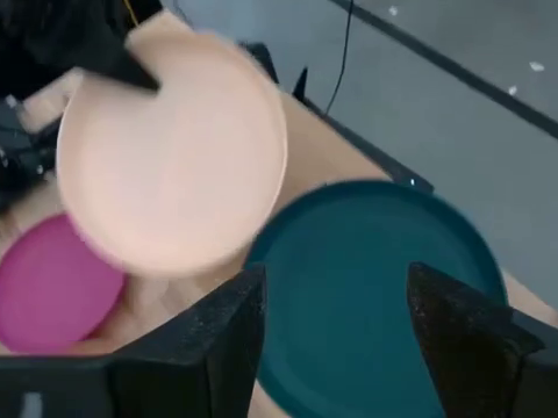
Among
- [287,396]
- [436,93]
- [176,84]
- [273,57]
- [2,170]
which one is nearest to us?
[287,396]

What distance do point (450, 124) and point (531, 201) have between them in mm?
446

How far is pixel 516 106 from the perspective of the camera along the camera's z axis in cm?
151.0

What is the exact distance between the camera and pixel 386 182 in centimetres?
31.1

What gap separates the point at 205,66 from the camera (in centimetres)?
33.6

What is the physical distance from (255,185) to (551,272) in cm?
129.7

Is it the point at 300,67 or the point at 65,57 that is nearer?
the point at 65,57

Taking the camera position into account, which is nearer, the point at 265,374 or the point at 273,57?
the point at 265,374

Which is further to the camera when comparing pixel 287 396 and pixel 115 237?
pixel 115 237

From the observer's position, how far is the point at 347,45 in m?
1.864

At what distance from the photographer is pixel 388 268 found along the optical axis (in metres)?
0.302

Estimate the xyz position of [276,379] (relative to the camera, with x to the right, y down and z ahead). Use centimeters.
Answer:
(-0.2, 12.2, 26.8)

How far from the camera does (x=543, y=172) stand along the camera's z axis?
53.41 inches

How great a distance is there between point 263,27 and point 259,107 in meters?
1.942

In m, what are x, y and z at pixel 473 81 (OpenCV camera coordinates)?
(0.872, -0.569, 1.609)

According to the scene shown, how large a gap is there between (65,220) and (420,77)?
1.592 m

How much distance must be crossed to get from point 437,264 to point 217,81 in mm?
246

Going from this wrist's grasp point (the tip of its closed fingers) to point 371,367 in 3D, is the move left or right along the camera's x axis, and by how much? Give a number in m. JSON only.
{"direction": "right", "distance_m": 0.049}

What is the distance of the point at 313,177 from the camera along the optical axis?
0.369 m

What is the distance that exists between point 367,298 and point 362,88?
158.6cm

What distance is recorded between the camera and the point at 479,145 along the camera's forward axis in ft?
4.797

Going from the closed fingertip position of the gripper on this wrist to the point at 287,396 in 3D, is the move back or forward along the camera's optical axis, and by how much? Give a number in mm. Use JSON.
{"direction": "forward", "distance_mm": 152}

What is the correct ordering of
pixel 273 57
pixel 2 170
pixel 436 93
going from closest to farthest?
pixel 2 170 → pixel 436 93 → pixel 273 57

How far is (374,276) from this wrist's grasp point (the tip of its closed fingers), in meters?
0.207

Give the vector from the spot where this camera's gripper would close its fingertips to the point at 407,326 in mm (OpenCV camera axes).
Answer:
(80, 71, 171)

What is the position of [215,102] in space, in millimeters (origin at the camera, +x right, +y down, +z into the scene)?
(-57, -97, 347)

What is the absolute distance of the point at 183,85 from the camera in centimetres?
34.2
